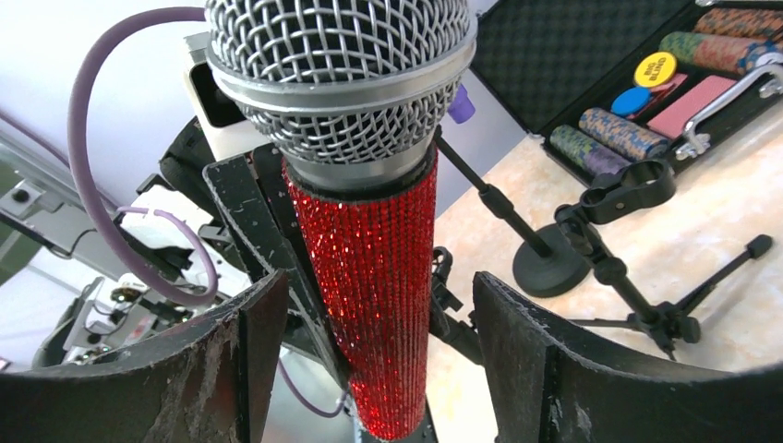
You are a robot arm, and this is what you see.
[INFO] TCP to the bare clip located at (637, 183) along tool axis: 4.2 in
[INFO] the bare clip located at (637, 183) lateral offset from jaws: right 6.5 in
